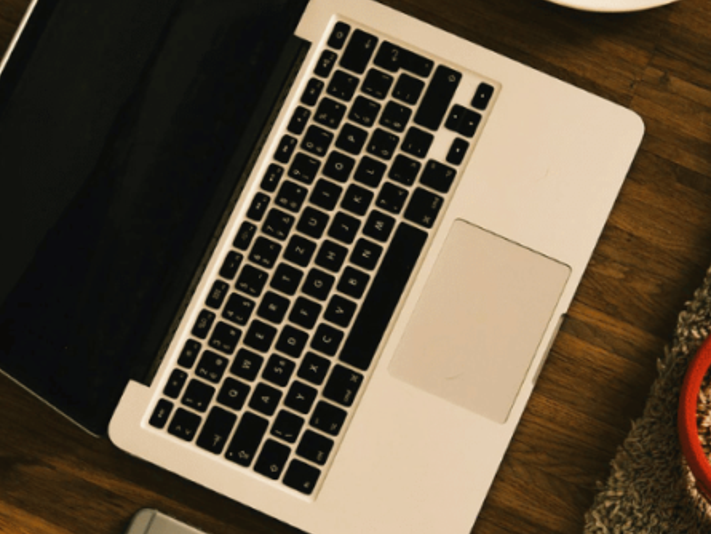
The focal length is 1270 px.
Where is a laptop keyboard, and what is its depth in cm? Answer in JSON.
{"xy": [320, 258], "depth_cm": 77.1}
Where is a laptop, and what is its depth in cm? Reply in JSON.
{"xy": [269, 221], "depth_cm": 77.2}
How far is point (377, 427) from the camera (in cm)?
75.9
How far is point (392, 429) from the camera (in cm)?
75.9
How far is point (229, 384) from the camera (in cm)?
76.3
